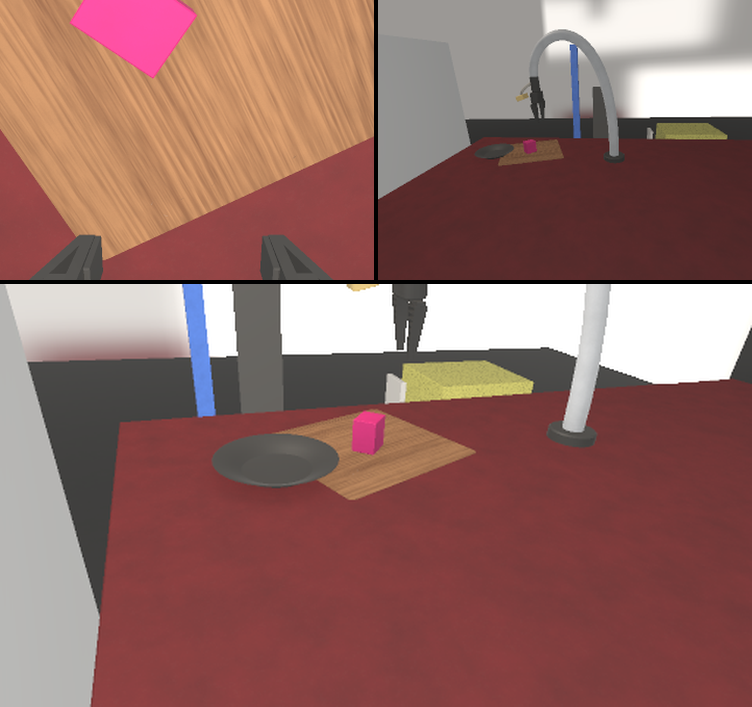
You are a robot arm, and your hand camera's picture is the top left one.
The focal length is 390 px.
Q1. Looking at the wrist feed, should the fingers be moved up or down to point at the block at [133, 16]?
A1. In the camera picture, the vertical way to aim at the block at [133, 16] is up.

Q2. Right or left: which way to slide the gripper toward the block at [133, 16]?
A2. The block at [133, 16] is positioned to the gripper's left.

